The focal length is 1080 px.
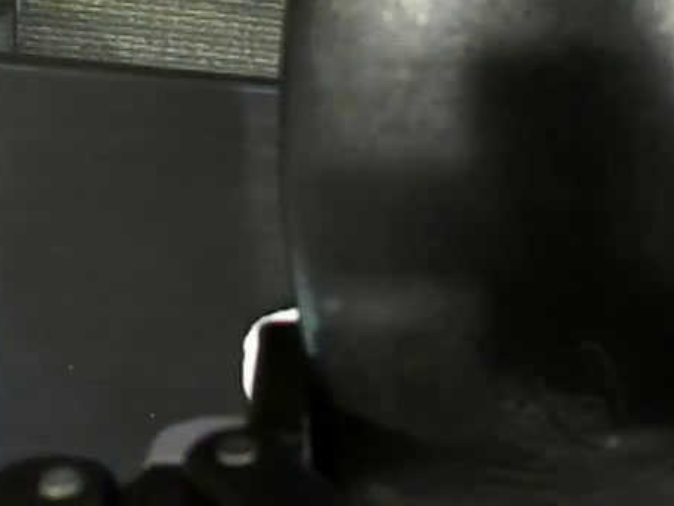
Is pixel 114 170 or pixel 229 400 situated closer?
pixel 114 170

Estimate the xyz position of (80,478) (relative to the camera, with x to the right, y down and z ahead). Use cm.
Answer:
(-2.7, 2.4, 11.5)

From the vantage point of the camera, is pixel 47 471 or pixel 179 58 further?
pixel 179 58

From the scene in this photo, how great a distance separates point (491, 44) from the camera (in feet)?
0.42

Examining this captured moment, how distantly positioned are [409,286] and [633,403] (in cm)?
3.4

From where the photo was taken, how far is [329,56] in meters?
0.13

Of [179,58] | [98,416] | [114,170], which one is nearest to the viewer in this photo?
[114,170]

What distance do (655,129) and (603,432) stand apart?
0.04 metres

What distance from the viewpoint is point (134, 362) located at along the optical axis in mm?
388

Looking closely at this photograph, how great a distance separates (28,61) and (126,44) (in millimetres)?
734

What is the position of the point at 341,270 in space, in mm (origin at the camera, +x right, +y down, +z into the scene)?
(1, 2, 138)

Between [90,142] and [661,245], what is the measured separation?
0.847ft

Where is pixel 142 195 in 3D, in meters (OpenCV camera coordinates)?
(-0.066, -0.019, 0.367)

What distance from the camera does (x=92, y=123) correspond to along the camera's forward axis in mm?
357

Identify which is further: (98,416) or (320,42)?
(98,416)

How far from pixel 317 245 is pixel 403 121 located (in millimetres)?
20

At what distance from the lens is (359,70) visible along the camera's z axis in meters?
0.13

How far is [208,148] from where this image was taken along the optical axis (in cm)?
36.3

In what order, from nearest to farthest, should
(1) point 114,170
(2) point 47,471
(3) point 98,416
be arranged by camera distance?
1. (2) point 47,471
2. (1) point 114,170
3. (3) point 98,416

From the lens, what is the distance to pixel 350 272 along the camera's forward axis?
138mm

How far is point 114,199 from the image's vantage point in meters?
0.37

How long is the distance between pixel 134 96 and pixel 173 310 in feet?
0.25

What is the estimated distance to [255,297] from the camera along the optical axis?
1.258 ft
